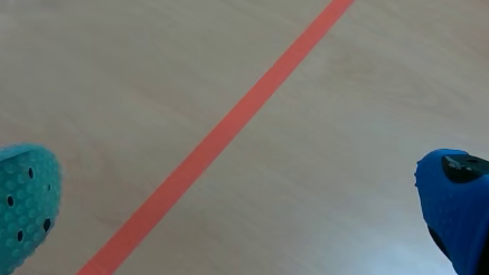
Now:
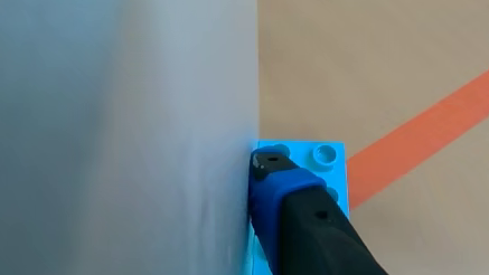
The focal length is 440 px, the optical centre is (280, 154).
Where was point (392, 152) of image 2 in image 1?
[240, 112]
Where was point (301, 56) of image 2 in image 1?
[178, 77]
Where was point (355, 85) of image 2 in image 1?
[212, 84]
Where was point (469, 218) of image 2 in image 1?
[284, 131]
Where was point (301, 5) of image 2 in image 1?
[169, 47]
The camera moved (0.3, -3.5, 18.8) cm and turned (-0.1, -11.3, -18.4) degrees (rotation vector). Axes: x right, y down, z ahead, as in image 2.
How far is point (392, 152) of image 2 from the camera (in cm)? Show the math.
Match in image 1: (240, 112)
Lens distortion: small
Corrected for the turn = (240, 112) rotated by (0.1, 11.3, 18.4) degrees = (341, 114)
Parallax in x = 341 − 392 = -51 px
Pixels from centre = 341 − 280 = 61 px
Depth = (focal length × move right − pixels from centre × move ahead) / parallax = (440 × 0.3 − 61 × 18.8) / (-51) = (132 − 1146.8) / (-51) = -1014.8 / (-51) = 19.9 cm
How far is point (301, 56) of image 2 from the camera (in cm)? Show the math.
Match in image 1: (178, 77)
Lens distortion: small
Corrected for the turn = (178, 77) rotated by (0.1, 11.3, 18.4) degrees = (294, 64)
Parallax in y = 64 − 56 = 8 px, too small to triangulate
Estimated depth ≈ 23.5 cm
